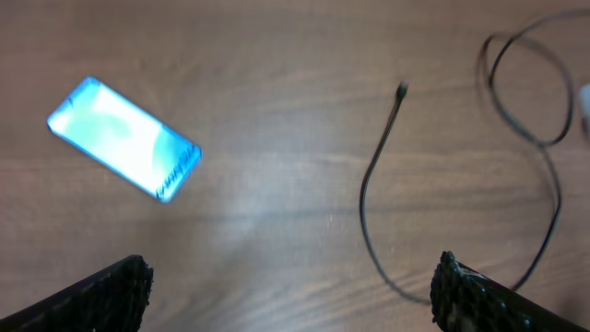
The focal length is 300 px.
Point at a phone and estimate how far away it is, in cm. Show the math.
Position in the image: (97, 120)
Endpoints: (66, 100), (185, 179)
Apparent span = sqrt((185 - 66)**2 + (179 - 100)**2) = 143 px
Real span ~ 15.8 cm
Distance from the camera = focal length * real span / apparent span = 300 * 15.8 / 143 = 33.1 cm
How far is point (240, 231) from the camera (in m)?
0.365
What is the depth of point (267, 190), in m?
0.380
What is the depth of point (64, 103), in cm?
34.2
